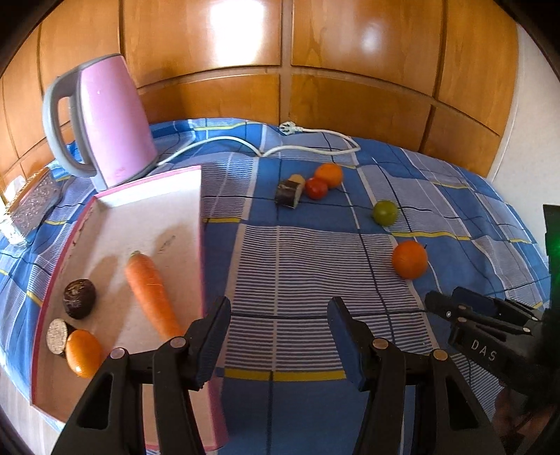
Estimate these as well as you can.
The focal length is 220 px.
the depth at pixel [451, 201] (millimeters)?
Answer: Approx. 301 millimeters.
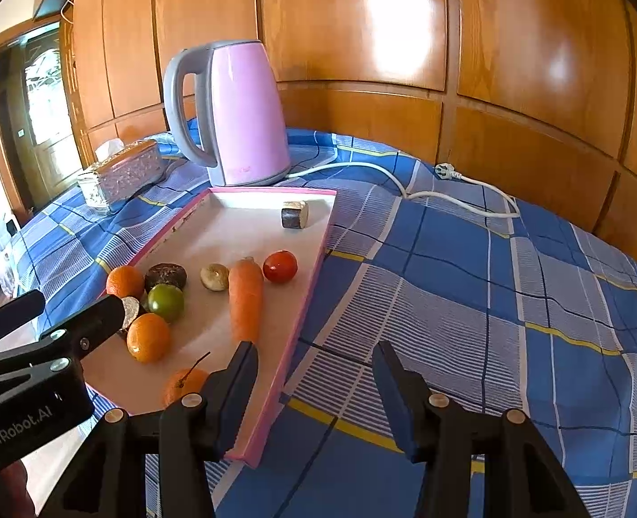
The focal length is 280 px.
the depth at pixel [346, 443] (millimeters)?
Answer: Approx. 140 millimeters.
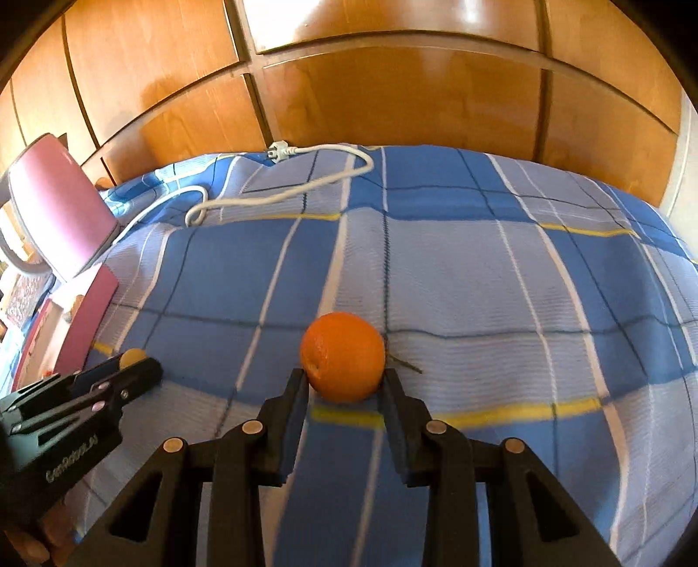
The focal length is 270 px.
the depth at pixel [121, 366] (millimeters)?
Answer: Approx. 128 millimeters.
